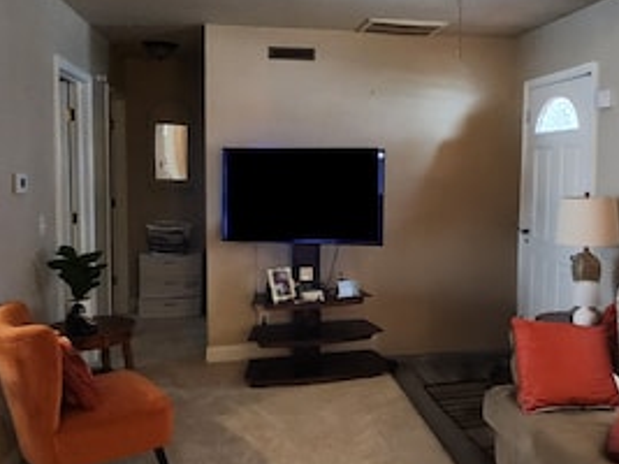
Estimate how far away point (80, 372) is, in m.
2.498
